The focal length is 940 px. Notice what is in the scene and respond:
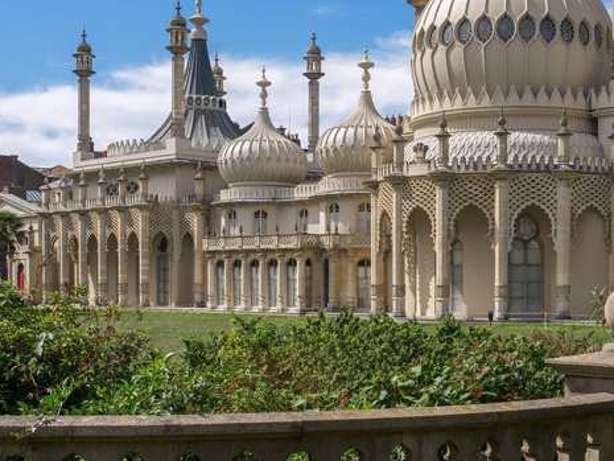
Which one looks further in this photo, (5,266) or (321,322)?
(5,266)

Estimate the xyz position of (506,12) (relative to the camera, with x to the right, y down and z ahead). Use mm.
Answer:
(6930, -7605, 32010)

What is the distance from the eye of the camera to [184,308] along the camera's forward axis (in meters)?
45.3

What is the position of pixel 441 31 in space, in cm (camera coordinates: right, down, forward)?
(484, -718, 3332)

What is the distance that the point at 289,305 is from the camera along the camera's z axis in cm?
4025

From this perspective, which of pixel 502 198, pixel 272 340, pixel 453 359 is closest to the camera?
pixel 453 359

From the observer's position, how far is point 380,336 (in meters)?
8.12

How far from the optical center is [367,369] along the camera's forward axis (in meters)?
7.15

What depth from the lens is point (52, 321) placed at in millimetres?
7502

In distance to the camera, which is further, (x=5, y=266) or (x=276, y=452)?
(x=5, y=266)

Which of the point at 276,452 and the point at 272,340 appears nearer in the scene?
the point at 276,452

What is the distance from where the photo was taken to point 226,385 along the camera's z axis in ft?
23.0

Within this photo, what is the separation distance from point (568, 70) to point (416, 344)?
2683 cm

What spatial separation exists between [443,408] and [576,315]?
86.8 feet

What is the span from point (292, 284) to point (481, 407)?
35.8 metres

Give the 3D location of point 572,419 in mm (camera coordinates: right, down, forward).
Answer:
(1416, 1012, 4900)

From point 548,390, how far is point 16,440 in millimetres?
3636

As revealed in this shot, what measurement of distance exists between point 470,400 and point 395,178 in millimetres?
25964

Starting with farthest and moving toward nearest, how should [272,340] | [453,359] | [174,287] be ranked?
1. [174,287]
2. [272,340]
3. [453,359]

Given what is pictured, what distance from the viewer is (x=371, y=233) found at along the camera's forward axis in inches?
1440

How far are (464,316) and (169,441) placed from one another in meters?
27.2

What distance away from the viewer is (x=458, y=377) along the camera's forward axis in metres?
6.18

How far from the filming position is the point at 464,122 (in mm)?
32998
